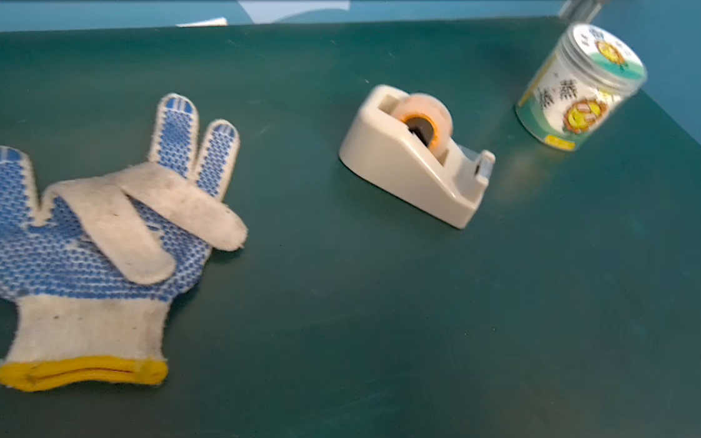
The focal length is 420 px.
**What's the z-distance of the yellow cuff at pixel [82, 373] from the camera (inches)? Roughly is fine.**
About 8 inches.

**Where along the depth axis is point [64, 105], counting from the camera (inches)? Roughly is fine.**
About 11 inches.

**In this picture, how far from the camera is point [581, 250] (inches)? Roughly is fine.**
About 14 inches.

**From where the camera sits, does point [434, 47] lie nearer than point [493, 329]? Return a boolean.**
False

